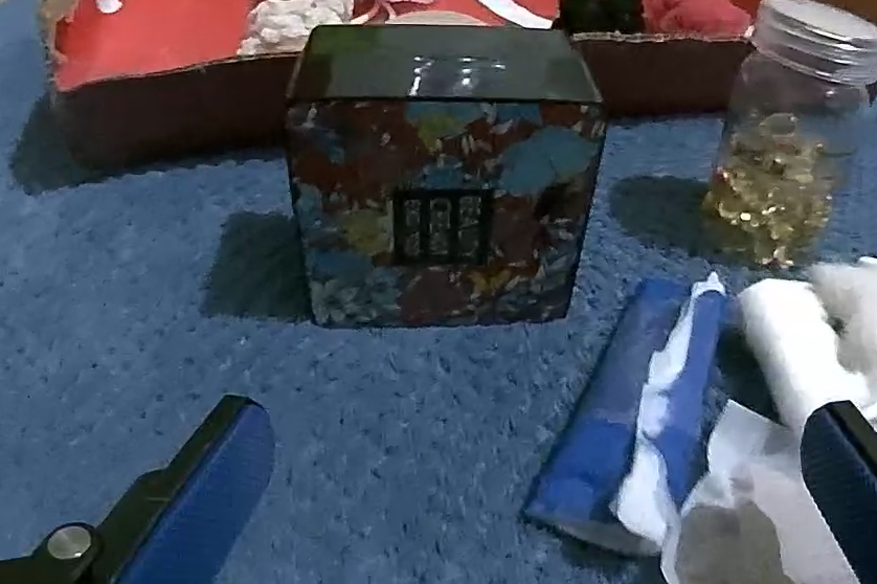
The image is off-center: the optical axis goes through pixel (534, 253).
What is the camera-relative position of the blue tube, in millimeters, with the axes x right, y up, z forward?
(19, -39, 134)
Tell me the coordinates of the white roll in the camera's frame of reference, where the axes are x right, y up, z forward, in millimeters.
(64, -31, 145)
